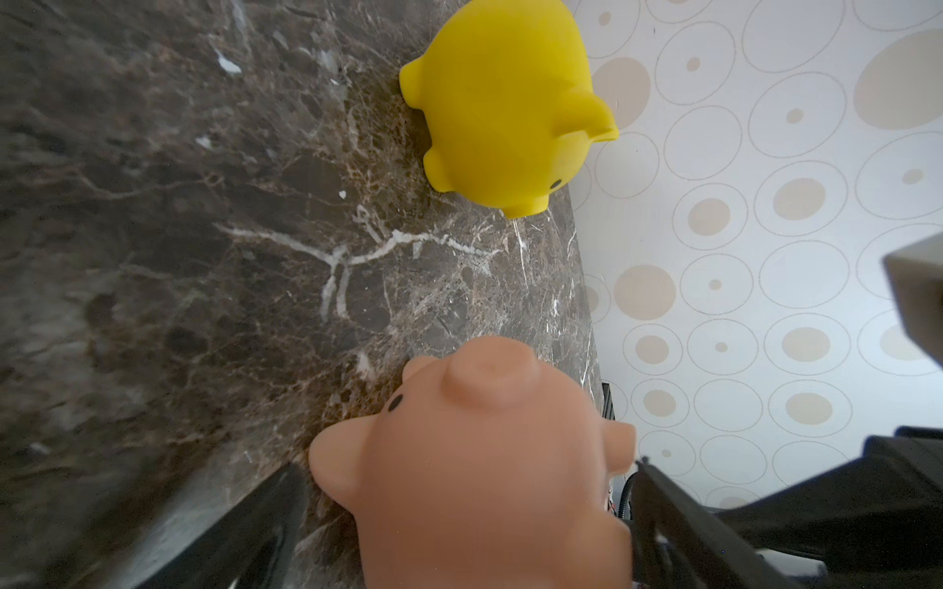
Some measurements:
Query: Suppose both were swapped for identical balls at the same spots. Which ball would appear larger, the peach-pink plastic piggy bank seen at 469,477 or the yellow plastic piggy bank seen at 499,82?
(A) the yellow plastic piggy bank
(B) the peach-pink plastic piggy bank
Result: B
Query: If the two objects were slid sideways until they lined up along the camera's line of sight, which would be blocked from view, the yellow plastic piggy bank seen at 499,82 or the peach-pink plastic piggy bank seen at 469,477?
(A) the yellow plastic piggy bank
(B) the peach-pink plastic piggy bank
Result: A
